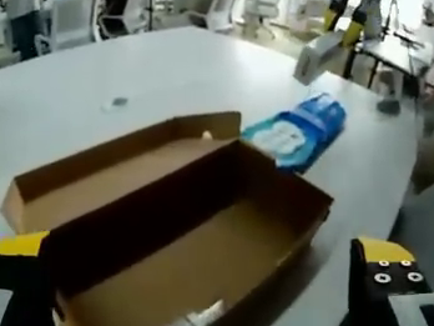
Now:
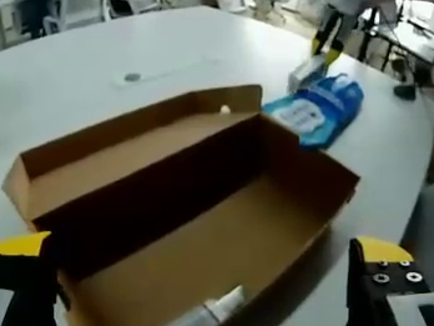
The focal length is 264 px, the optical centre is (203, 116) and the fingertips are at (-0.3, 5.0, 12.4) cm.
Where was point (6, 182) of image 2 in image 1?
[3, 205]
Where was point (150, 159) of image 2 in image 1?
[137, 183]
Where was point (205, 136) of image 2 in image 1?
[187, 162]
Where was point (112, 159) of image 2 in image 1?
[102, 183]
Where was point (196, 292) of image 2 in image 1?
[180, 306]
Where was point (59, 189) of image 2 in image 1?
[52, 212]
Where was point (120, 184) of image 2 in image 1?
[109, 207]
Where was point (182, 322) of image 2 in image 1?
out of view
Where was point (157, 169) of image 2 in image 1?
[143, 193]
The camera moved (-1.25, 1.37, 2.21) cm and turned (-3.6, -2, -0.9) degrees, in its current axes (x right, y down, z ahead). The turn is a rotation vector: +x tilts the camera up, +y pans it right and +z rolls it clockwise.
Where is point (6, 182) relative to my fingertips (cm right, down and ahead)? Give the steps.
In image 1: (3, 205)
Lens distortion: too large to triangulate
Depth ≈ 18.4 cm
Right of the camera ≈ -17.8 cm
Down from the camera ≈ 6.0 cm
From the fingertips = (right, down, depth) - fingertips = (-17.8, 6.0, 18.4) - (-0.3, 5.0, 12.4) = (-17.5, 1.0, 6.0) cm
Would closing now pinch that exact spot? no
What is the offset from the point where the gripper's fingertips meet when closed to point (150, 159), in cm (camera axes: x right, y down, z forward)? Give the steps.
In image 1: (137, 183)
Lens distortion: small
With the camera's turn undone = (137, 183) rotated by (3.6, 2, 0.9) degrees = (147, 164)
Shift in y = 164 - 159 = 5 px, too small to triangulate
Depth ≈ 26.2 cm
Right of the camera ≈ -5.4 cm
Down from the camera ≈ 4.4 cm
From the fingertips = (right, down, depth) - fingertips = (-5.4, 4.4, 26.2) - (-0.3, 5.0, 12.4) = (-5.1, -0.6, 13.8) cm
Would closing now pinch that exact spot? no
